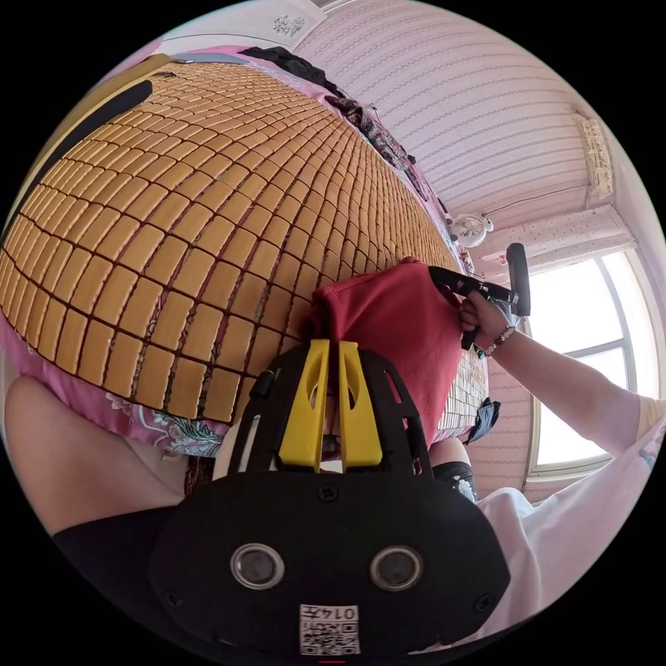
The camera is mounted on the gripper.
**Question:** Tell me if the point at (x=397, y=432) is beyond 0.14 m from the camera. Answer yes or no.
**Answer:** no

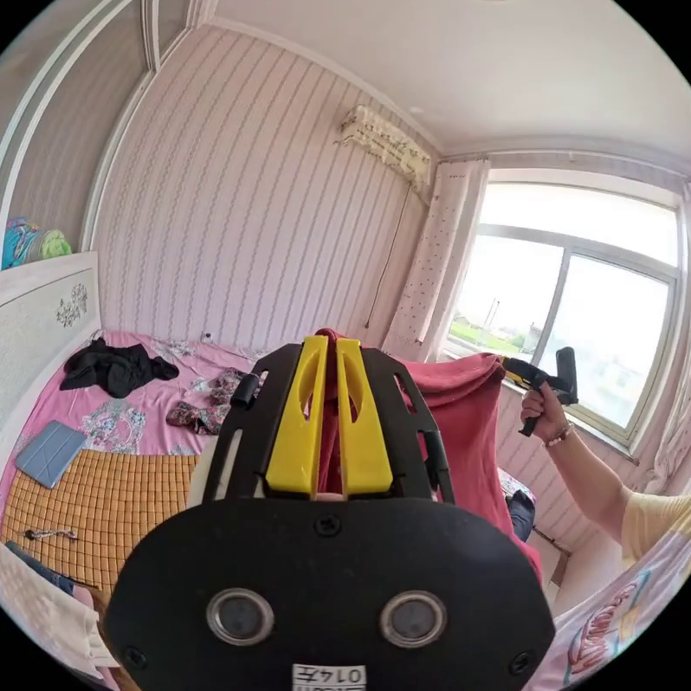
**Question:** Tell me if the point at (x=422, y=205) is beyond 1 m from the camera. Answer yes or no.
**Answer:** yes

